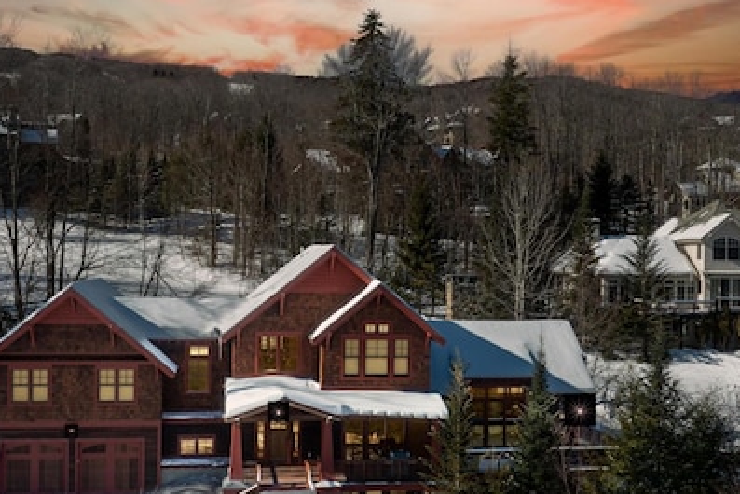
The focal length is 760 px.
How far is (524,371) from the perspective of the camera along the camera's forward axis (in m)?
28.2

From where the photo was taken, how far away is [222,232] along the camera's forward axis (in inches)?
2507

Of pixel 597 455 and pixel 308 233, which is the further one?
pixel 308 233

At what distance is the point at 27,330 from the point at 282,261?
26838 mm

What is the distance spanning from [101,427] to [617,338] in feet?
94.4

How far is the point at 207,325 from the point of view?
28.3 m

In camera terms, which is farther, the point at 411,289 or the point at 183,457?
the point at 411,289

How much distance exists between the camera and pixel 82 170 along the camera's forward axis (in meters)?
62.1

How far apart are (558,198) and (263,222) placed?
70.8ft

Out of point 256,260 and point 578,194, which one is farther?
point 578,194

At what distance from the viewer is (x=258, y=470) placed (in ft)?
81.0

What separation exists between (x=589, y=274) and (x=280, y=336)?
941 inches

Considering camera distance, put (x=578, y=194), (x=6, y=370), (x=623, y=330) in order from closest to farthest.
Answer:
(x=6, y=370), (x=623, y=330), (x=578, y=194)

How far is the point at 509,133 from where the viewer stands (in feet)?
196

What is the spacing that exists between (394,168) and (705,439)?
41.3 m

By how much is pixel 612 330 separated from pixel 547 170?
16431 millimetres

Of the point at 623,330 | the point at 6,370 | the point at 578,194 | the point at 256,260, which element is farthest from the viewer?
the point at 578,194

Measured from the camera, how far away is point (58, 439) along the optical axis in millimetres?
25776

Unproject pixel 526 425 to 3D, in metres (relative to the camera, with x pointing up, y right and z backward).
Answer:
(-5.28, 4.60, -22.65)

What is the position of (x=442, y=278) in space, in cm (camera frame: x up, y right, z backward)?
(-206, 469, -4964)

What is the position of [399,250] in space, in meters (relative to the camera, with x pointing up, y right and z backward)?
(-0.25, 1.93, -50.05)

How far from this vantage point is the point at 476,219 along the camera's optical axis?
5780cm

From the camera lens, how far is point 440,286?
49.2m
